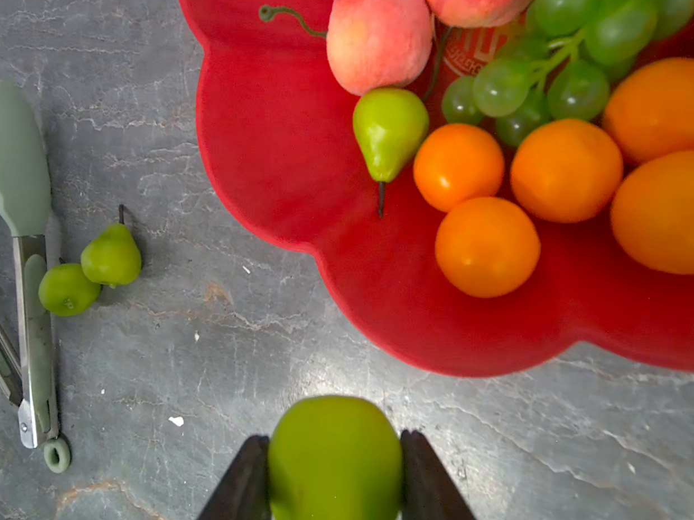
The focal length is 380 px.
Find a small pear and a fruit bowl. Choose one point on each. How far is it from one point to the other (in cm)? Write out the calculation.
Small pear: at (389, 130), depth ~ 14.6 cm
Fruit bowl: at (273, 136), depth ~ 16.0 cm
Gap across the image ~ 4.7 cm
Depth gap = 16.0 - 14.6 = 1.4 cm
Total distance = sqrt(gap across the image**2 + depth gap**2) = sqrt(4.7**2 + 1.4**2) = 4.9 cm
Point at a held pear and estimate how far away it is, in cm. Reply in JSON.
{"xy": [334, 490], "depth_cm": 7.5}
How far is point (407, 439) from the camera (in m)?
0.089
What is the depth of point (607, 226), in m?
0.128
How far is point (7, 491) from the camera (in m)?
0.305
